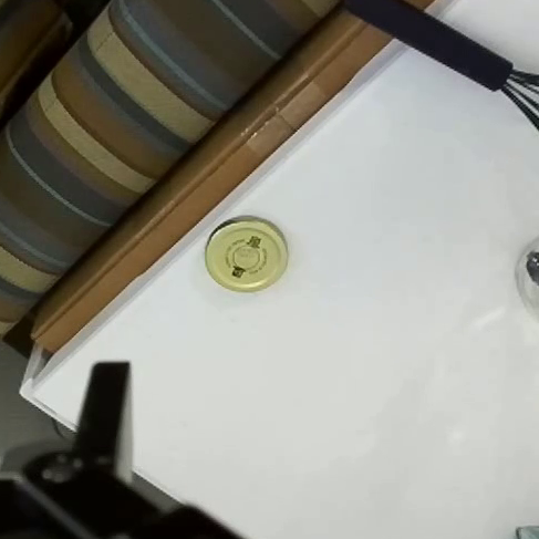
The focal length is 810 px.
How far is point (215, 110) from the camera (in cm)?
66.1
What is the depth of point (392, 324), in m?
0.694
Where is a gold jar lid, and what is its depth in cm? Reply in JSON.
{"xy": [246, 250], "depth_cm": 65.3}
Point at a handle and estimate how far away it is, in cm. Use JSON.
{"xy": [369, 1], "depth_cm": 54.0}
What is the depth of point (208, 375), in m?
0.732
